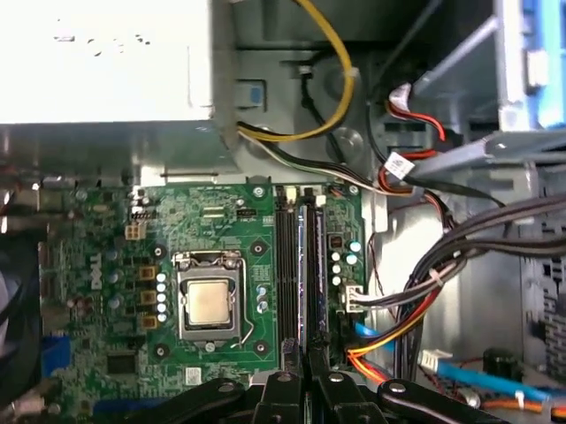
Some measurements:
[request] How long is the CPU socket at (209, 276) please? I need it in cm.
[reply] Around 6.6 cm
